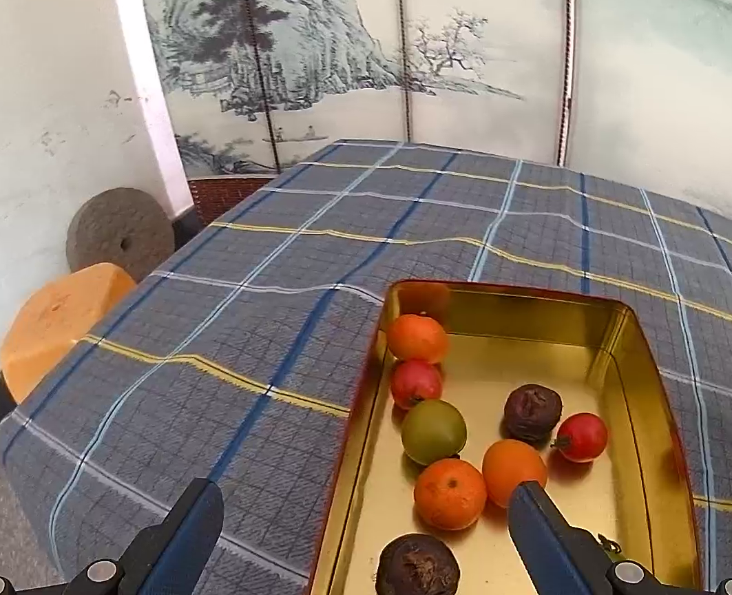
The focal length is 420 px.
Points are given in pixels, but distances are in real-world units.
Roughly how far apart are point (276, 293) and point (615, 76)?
0.850 m

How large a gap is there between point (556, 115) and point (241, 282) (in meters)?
0.817

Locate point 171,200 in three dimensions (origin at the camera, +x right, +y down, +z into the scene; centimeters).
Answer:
(-84.7, -45.7, 170.7)

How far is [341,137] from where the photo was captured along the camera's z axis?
129.1cm

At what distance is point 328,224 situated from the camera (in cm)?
47.4

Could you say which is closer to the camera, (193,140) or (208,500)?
(208,500)

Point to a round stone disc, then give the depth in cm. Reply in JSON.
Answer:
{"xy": [121, 237], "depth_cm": 139.5}

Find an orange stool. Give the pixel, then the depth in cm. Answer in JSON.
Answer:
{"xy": [59, 323], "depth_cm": 65.6}

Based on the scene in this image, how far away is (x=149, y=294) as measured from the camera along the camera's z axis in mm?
399

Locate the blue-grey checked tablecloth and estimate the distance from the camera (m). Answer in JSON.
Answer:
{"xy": [293, 261], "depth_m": 0.415}

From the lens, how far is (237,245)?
18.04 inches

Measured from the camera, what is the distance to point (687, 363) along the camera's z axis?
0.269 metres

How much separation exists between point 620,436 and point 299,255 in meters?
0.329

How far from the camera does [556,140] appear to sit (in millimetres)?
870

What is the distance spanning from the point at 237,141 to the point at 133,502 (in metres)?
1.463

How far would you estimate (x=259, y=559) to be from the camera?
183 millimetres

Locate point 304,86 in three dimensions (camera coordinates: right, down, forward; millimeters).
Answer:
(-192, -683, 1228)

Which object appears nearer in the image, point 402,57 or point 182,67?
point 402,57

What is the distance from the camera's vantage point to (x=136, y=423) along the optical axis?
0.258 metres

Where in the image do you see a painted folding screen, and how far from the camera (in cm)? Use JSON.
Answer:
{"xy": [362, 27], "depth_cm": 104.7}

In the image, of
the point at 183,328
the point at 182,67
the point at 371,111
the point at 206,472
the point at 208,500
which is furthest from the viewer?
the point at 182,67
